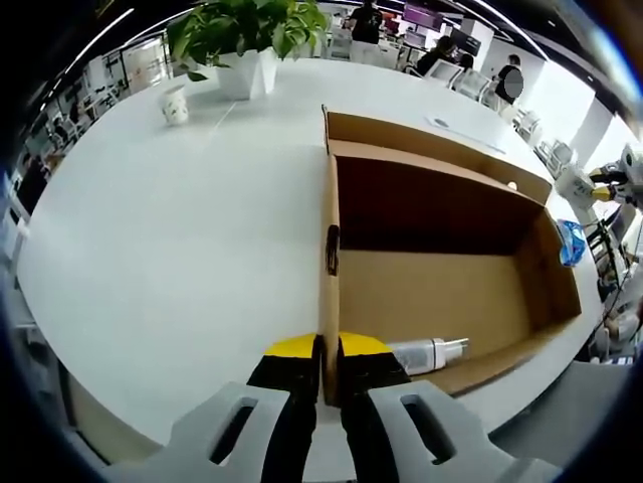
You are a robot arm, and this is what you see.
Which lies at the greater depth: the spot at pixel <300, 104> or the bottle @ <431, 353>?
spot at pixel <300, 104>
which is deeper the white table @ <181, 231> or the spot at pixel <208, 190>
spot at pixel <208, 190>
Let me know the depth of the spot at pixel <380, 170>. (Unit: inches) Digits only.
5.7
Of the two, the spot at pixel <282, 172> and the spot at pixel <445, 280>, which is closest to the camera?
spot at pixel <445, 280>
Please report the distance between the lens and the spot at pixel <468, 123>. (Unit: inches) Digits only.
18.9
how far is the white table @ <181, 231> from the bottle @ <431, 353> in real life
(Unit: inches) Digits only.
10.7
